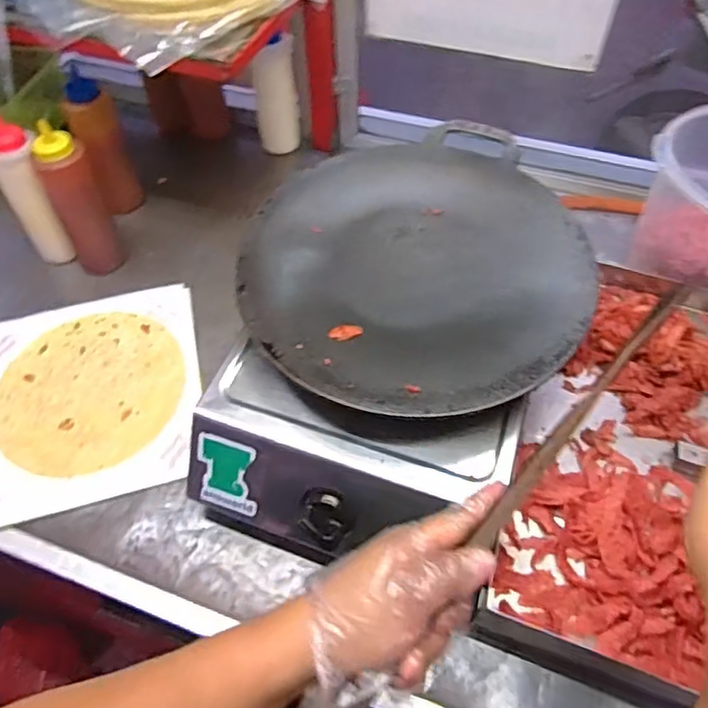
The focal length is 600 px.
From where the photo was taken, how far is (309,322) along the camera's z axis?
0.548 meters

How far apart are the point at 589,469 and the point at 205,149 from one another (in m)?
0.767

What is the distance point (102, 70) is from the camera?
1.036m

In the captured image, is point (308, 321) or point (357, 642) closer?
point (357, 642)

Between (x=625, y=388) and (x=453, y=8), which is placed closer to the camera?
(x=625, y=388)

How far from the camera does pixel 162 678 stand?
0.371 meters

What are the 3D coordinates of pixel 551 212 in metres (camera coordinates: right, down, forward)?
(0.198, -0.143, 0.588)

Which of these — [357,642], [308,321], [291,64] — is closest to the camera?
[357,642]

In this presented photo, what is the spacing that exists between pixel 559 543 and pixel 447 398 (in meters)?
0.176

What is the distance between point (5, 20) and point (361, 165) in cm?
41.7

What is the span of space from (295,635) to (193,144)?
2.757 feet

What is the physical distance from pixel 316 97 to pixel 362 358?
53.3cm

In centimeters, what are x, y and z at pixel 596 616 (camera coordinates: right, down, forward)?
(19.6, 20.9, 50.8)

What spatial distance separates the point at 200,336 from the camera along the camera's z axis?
74.3 cm

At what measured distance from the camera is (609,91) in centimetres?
213.1

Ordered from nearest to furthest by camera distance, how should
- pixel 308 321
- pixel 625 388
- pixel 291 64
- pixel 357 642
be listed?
pixel 357 642 → pixel 308 321 → pixel 625 388 → pixel 291 64

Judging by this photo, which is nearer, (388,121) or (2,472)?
(2,472)

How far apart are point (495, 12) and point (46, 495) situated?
2.440ft

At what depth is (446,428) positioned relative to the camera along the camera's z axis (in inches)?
20.64

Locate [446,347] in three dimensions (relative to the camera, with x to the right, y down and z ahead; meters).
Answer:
(0.080, -0.007, 0.518)

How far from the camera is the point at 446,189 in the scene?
2.080ft

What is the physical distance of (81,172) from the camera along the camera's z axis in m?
0.678

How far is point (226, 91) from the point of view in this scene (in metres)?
0.935
